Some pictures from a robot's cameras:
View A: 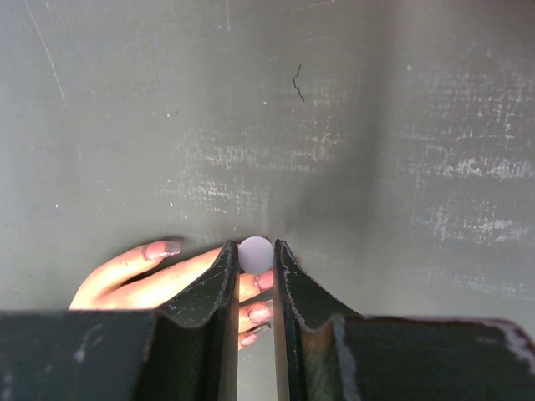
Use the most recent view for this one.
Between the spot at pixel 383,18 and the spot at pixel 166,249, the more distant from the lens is the spot at pixel 166,249.
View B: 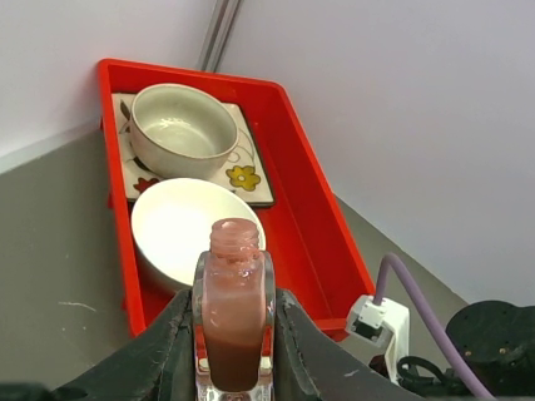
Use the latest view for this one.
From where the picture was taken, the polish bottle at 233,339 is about 0.113 m away.
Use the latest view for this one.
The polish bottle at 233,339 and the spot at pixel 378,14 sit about 0.674 m from each other.
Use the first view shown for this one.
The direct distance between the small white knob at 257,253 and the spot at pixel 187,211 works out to 0.081 m.
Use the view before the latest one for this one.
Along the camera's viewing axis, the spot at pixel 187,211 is 0.197 m out.
